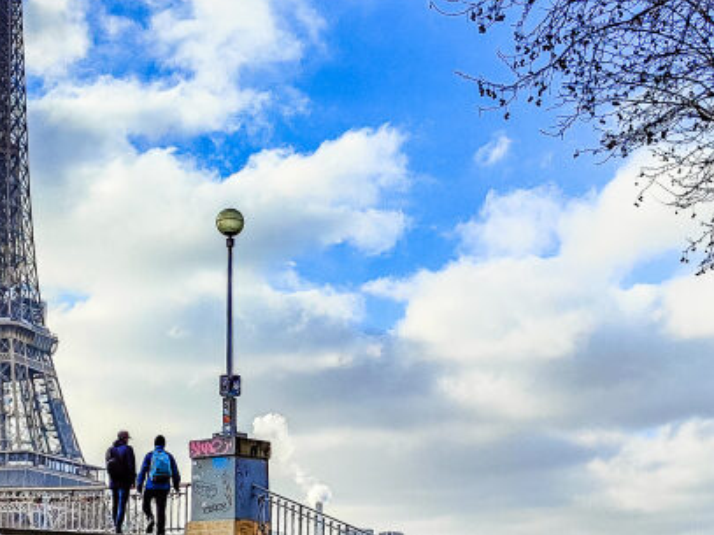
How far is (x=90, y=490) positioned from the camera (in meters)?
21.7

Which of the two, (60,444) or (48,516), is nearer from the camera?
(48,516)

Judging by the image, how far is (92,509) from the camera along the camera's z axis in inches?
853

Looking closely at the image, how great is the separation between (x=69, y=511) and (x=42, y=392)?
54463mm

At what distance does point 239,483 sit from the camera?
62.0ft

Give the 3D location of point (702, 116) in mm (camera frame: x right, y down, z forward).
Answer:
(3742, -1634, 13227)

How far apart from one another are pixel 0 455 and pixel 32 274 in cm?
1404

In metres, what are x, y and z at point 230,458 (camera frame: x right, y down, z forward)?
(-2.02, 3.05, 19.07)

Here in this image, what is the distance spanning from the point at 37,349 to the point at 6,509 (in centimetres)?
5526

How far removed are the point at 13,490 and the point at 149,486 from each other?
18.4 feet

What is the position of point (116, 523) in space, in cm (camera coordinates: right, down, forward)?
(-382, 407, 1890)

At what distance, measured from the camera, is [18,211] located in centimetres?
7881

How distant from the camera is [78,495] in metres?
21.7

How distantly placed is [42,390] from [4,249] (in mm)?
9771

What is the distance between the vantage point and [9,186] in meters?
78.4

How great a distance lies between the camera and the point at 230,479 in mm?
18876

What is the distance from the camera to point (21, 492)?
21815 mm

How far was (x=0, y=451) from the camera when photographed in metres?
68.0

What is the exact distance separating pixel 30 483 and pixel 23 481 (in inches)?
53.8

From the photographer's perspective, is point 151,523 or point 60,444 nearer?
point 151,523
